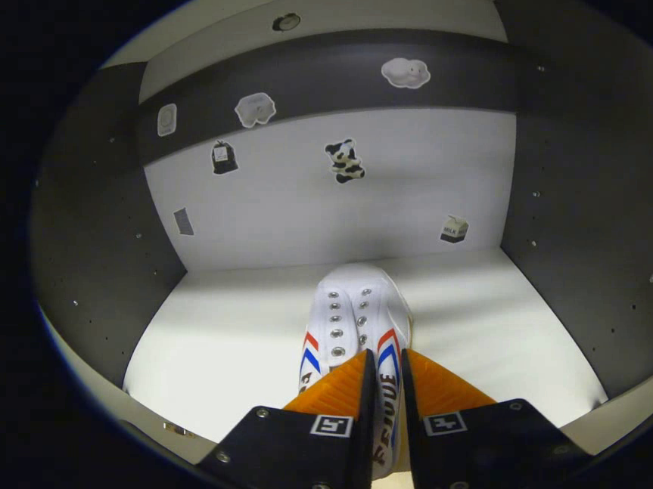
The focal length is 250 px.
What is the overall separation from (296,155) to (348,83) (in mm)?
108

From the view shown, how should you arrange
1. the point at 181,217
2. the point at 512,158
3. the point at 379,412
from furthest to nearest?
1. the point at 181,217
2. the point at 512,158
3. the point at 379,412

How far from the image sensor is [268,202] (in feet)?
0.983

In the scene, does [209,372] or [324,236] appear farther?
[324,236]

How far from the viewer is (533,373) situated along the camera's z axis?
0.124 meters

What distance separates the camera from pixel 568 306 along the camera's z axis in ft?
0.439

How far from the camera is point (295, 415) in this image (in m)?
0.073

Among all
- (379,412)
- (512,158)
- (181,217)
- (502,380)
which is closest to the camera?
(379,412)

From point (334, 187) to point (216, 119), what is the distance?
18.4 cm

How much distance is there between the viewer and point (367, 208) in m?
0.287

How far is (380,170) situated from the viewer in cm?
25.5

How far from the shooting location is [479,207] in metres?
0.259

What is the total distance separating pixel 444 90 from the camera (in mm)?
183

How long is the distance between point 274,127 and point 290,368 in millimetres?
287

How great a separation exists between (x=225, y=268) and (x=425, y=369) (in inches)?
14.08

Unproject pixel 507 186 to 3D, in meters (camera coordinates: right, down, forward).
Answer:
(0.221, -0.084, 0.231)

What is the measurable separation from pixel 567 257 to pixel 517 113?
7.40 inches

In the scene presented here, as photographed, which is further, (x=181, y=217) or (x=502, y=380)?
(x=181, y=217)

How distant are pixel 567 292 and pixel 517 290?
0.251ft

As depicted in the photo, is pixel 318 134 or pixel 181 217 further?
pixel 181 217

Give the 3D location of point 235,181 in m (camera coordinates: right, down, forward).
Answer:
(-0.121, -0.089, 0.288)

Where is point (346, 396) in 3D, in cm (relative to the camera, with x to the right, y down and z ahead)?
(0.4, 7.9, 9.0)

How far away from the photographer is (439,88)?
182mm
